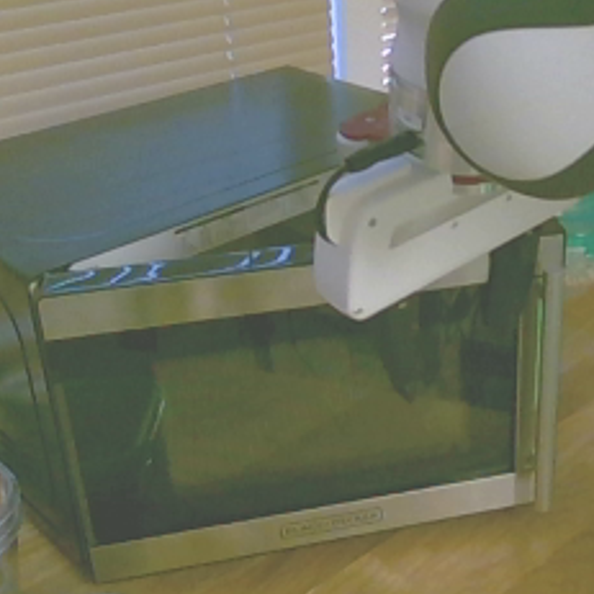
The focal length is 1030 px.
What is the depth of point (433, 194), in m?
0.573
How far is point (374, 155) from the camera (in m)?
0.549
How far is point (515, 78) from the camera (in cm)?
40.4
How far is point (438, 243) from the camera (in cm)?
59.6
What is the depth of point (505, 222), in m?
0.632
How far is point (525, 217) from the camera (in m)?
0.645
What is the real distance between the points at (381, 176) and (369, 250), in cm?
4.1
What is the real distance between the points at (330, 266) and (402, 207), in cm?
5.2
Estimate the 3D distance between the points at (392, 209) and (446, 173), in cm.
4.0
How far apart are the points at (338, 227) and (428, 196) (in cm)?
5.4
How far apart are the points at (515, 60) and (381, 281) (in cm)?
20.8
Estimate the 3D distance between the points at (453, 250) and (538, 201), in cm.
7.2
